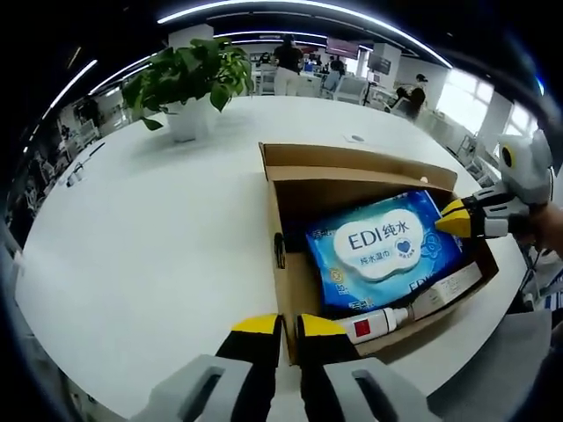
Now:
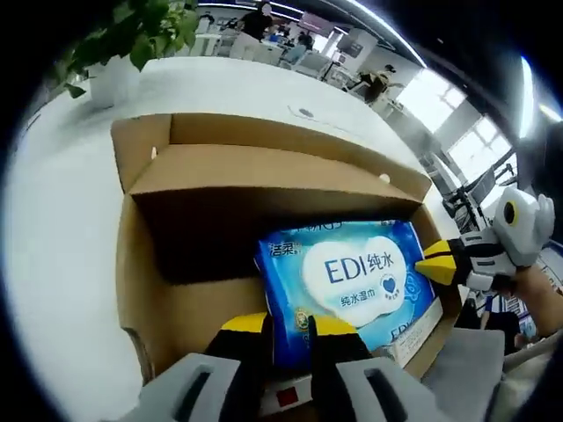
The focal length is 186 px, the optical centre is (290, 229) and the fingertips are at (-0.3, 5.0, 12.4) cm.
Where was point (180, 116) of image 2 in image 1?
[269, 146]
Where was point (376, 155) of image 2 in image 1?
[416, 163]
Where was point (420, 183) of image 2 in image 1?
[449, 177]
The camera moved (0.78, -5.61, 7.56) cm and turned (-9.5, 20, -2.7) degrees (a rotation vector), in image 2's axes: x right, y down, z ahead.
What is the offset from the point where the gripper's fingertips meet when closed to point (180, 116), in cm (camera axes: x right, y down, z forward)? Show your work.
Match in image 1: (269, 146)
Lens distortion: too large to triangulate
Estimated depth ≈ 15.7 cm
Right of the camera ≈ -12.6 cm
Down from the camera ≈ -13.0 cm
From the fingertips = (right, down, depth) - fingertips = (-12.6, -13.0, 15.7) - (-0.3, 5.0, 12.4) = (-12.3, -18.0, 3.3) cm
Between the fingers? no
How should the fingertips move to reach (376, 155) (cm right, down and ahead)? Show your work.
Match in image 1: (416, 163)
Lens distortion: too large to triangulate
Estimated depth ≈ 26.4 cm
Right of the camera ≈ 14.3 cm
Down from the camera ≈ -12.2 cm
From the fingertips = (right, down, depth) - fingertips = (14.3, -12.2, 26.4) - (-0.3, 5.0, 12.4) = (14.6, -17.2, 14.0) cm
Between the fingers? no
